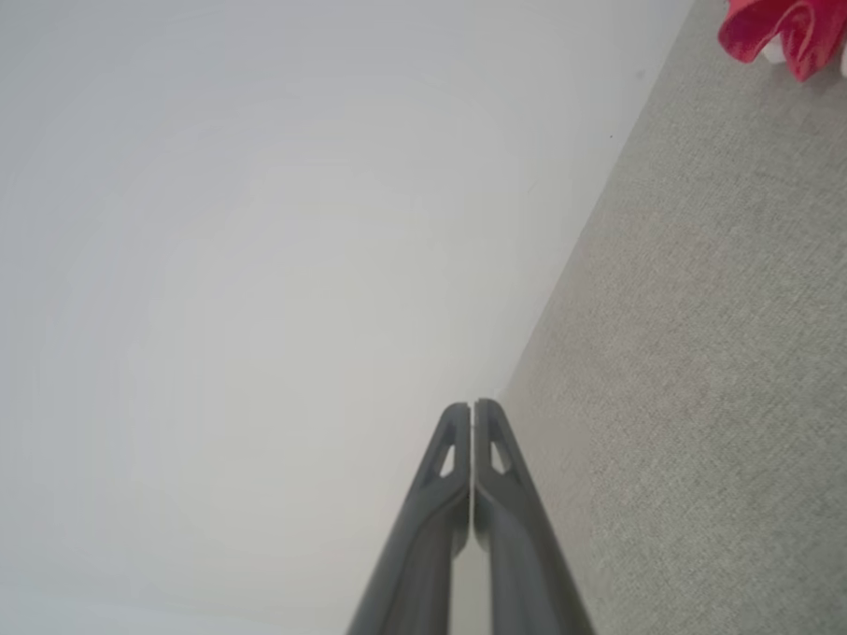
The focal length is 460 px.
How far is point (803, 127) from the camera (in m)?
0.179
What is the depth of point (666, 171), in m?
0.271
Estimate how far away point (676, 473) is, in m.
0.197
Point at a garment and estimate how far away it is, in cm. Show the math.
Location: (802, 24)
Endpoints: (719, 40), (839, 40)
Size in pixels = 839 − 719 = 120 px
Physical size ≈ 4.2 cm
Distance from the camera = focal length × physical size ÷ size in pixels = 460 × 4.2 ÷ 120 = 16.1 cm
